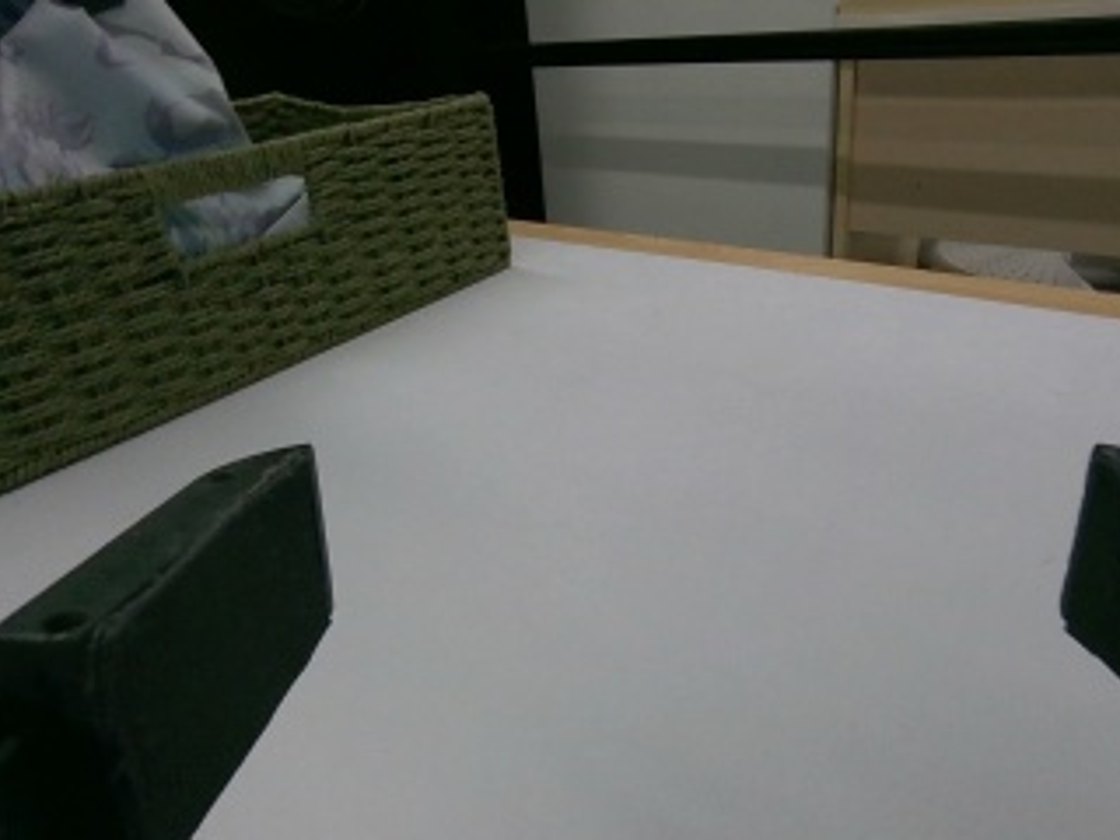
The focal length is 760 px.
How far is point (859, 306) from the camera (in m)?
0.44
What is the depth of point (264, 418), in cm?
38.0
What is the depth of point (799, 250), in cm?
162.4
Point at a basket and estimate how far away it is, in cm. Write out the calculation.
Position in the image: (68, 334)
Edge pixels: (138, 170), (213, 396)
Size in the image = √((213 − 138)² + (396 − 170)²) = 238 px
Physical size ≈ 11.4 cm
Distance from the camera = focal length × physical size / size in the image = 760 × 11.4 / 238 = 36.4 cm
